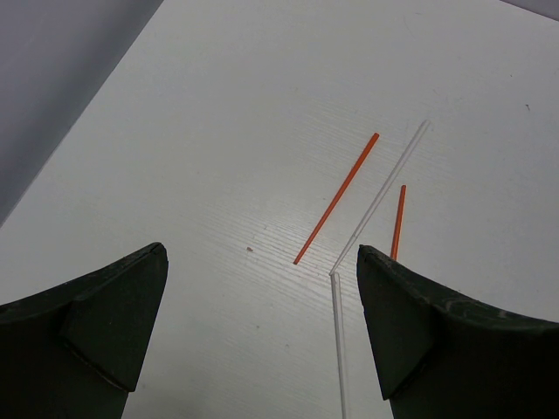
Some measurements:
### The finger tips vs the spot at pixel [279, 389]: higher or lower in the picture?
Higher.

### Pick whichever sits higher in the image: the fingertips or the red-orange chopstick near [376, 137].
The red-orange chopstick near [376, 137].

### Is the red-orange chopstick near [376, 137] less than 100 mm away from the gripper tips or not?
No.

